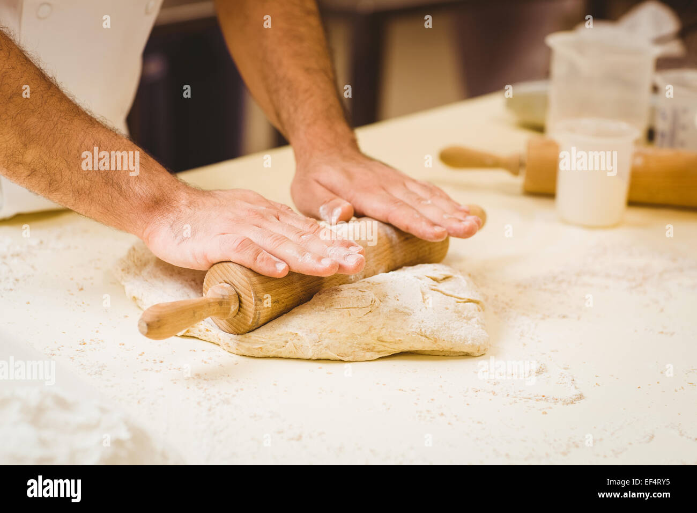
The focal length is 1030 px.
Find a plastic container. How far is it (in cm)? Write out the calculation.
Pixel: (599, 76)
Edge pixels: (550, 73), (651, 80)
Size in pixels = √((651 - 550)² + (80 - 73)²) = 101 px
Real size ≈ 13.4 cm
Depth = focal length × real size / size in pixels = 1030 × 13.4 / 101 = 136.7 cm
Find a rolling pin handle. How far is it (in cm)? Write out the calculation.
Pixel: (188, 312)
Edge pixels: (138, 329), (237, 296)
Size in pixels = √((237 - 138)² + (329 - 296)²) = 104 px
Real size ≈ 8.0 cm
Depth = focal length × real size / size in pixels = 1030 × 8.0 / 104 = 79.2 cm
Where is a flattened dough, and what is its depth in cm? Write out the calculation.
Pixel: (337, 312)
Edge pixels: (128, 295), (482, 326)
Size in pixels = √((482 - 128)² + (326 - 295)²) = 355 px
Real size ≈ 30.0 cm
Depth = focal length × real size / size in pixels = 1030 × 30.0 / 355 = 87.0 cm
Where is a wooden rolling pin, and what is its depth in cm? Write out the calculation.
Pixel: (288, 292)
Edge pixels: (138, 328), (483, 219)
Size in pixels = √((483 - 138)² + (328 - 219)²) = 362 px
Real size ≈ 29.9 cm
Depth = focal length × real size / size in pixels = 1030 × 29.9 / 362 = 85.1 cm
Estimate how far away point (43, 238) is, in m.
1.06
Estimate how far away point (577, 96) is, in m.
1.38
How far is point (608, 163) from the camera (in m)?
1.12
